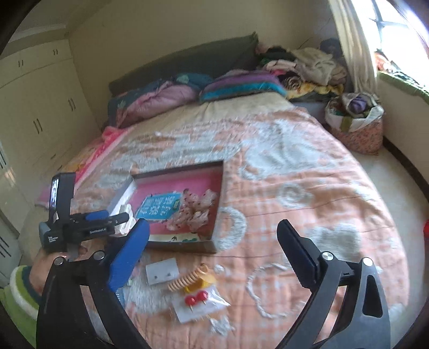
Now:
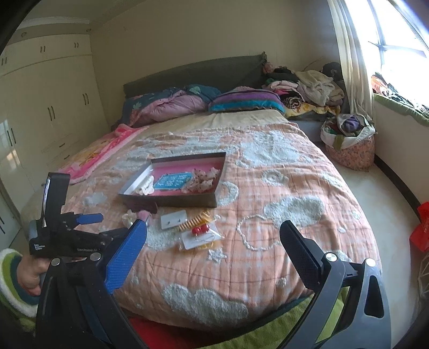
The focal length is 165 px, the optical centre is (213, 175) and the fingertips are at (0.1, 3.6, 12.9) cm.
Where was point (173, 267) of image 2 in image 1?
[168, 336]
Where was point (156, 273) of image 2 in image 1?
[151, 340]
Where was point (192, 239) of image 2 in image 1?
[187, 309]
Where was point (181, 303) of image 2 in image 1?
out of view
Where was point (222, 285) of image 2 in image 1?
out of view
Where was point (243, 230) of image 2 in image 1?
[256, 289]
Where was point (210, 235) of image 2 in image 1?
[210, 305]
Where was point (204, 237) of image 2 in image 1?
[202, 308]
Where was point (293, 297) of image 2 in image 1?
out of view
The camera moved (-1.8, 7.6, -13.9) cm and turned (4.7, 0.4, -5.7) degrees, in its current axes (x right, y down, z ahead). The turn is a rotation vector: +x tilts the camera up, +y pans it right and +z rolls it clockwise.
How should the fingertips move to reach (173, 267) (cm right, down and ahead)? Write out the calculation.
In image 1: (168, 336)
Lens distortion: too large to triangulate
Estimated depth ≈ 26.9 cm
Right of the camera ≈ -7.5 cm
Down from the camera ≈ 17.2 cm
From the fingertips = (right, down, depth) - fingertips = (-7.5, 17.2, 26.9) - (0.1, 3.6, 12.9) = (-7.6, 13.6, 14.0) cm
Would the fingertips close on that exact spot? no
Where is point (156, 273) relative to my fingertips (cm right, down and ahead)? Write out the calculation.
In image 1: (151, 340)
Lens distortion: too large to triangulate
Estimated depth ≈ 26.2 cm
Right of the camera ≈ -10.8 cm
Down from the camera ≈ 18.6 cm
From the fingertips = (right, down, depth) - fingertips = (-10.8, 18.6, 26.2) - (0.1, 3.6, 12.9) = (-10.9, 15.0, 13.3) cm
Would the fingertips close on that exact spot? no
